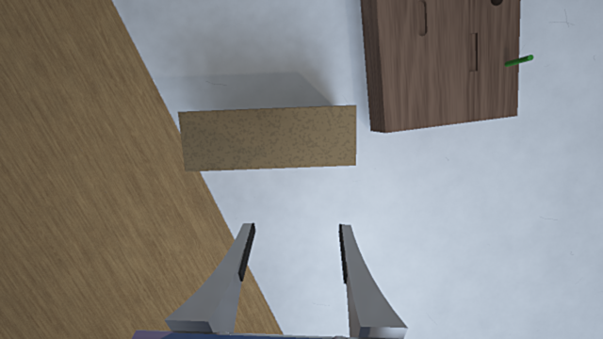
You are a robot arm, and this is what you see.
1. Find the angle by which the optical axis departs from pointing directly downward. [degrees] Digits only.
11
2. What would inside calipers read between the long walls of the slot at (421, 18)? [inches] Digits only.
0.4
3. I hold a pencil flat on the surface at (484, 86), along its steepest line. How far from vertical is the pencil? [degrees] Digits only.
90
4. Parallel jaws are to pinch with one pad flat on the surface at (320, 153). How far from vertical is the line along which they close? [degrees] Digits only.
0
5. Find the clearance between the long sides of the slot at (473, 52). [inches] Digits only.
0.3
